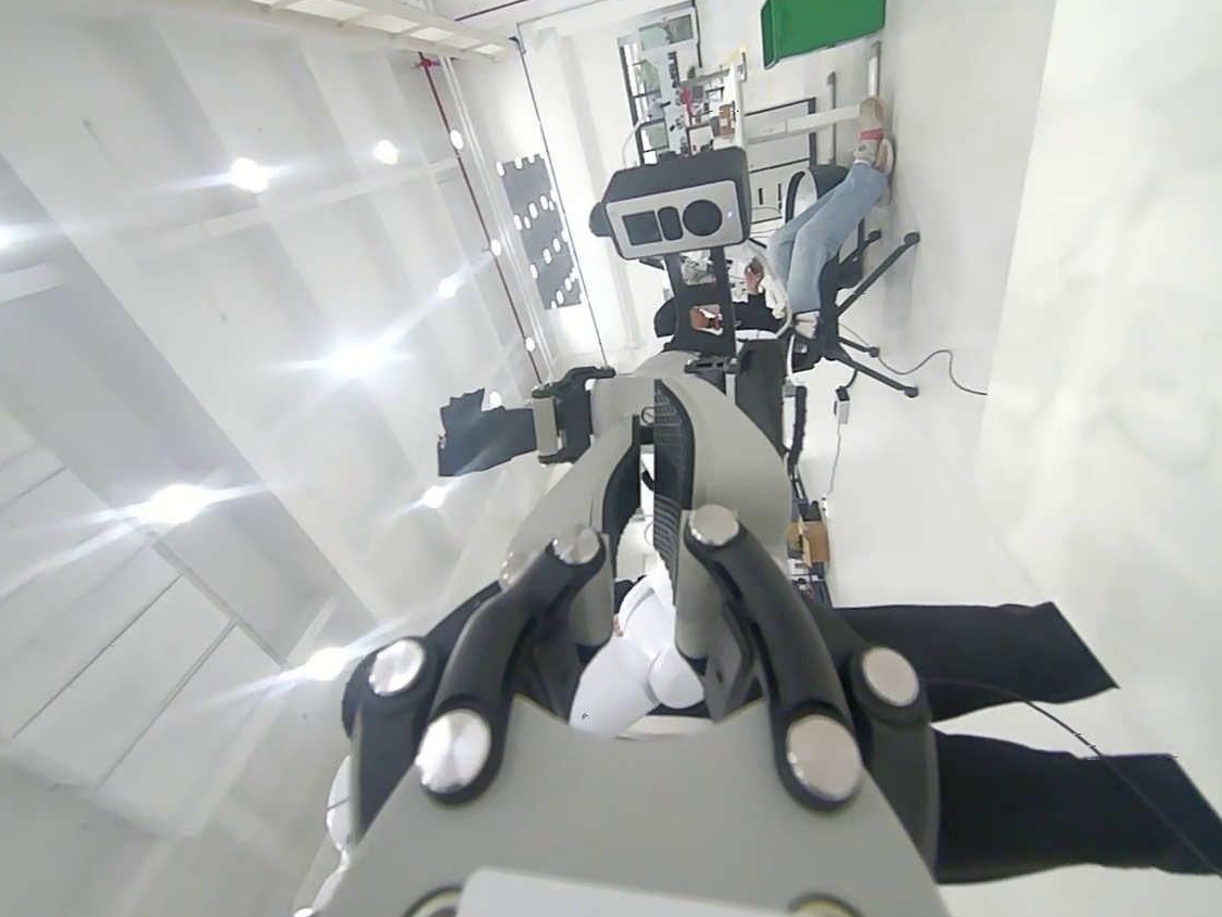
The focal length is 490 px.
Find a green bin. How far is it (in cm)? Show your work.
Position in the image: (825, 15)
Endpoints: (762, 31), (885, 8)
Apparent size = √((885 − 762)² + (31 − 8)²) = 125 px
Actual size ≈ 49.2 cm
Depth = focal length × actual size ÷ apparent size = 490 × 49.2 ÷ 125 = 192.9 cm
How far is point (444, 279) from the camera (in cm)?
584.2
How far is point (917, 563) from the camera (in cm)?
236.6
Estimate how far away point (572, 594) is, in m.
0.080
